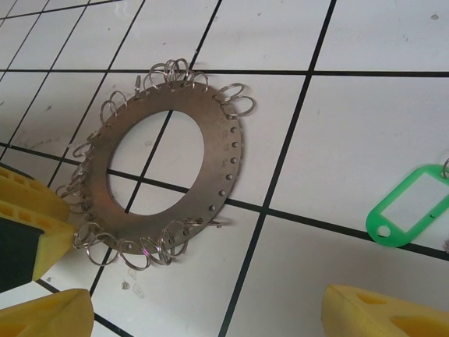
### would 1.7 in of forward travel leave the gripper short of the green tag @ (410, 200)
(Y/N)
Y

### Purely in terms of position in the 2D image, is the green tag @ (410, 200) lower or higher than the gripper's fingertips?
In the 2D image, the green tag @ (410, 200) appears higher than the gripper's fingertips.

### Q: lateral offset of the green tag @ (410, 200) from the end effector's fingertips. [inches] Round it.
Should be 4 in to the right.

